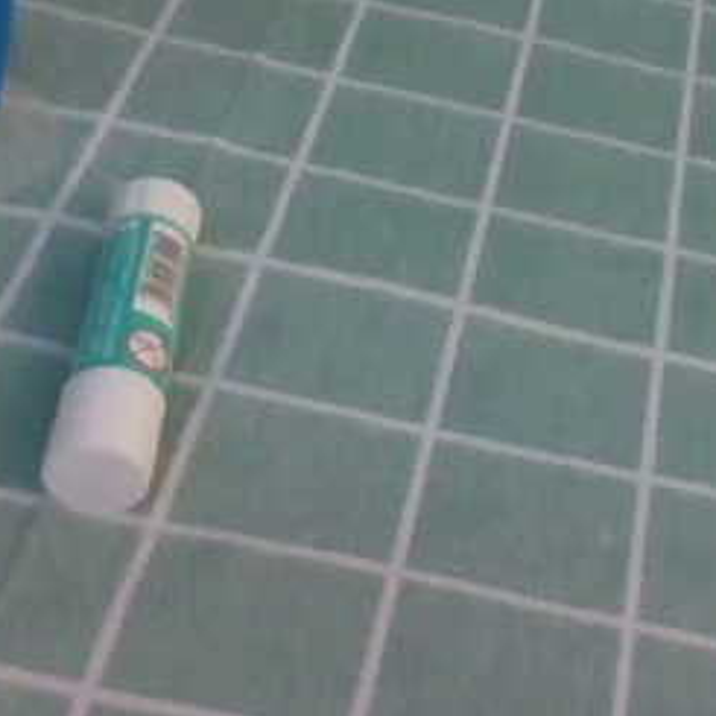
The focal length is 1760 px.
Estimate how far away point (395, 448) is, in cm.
38.1
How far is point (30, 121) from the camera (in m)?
0.435
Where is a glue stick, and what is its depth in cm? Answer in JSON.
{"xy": [106, 428], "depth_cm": 34.5}
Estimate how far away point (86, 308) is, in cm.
37.3
